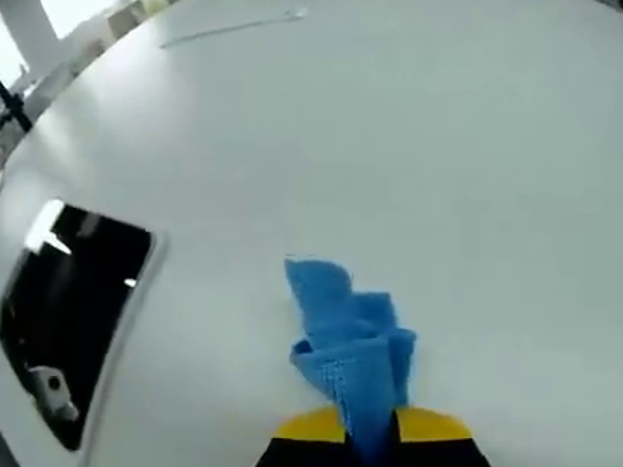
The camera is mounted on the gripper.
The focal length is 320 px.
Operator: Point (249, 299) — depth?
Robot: It's 0.158 m away.
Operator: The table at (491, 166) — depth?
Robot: It's 0.172 m away.
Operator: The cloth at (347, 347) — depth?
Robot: It's 0.093 m away.
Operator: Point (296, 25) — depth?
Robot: It's 0.358 m away.
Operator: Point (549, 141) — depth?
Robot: It's 0.175 m away.
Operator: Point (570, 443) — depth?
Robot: It's 0.083 m away.
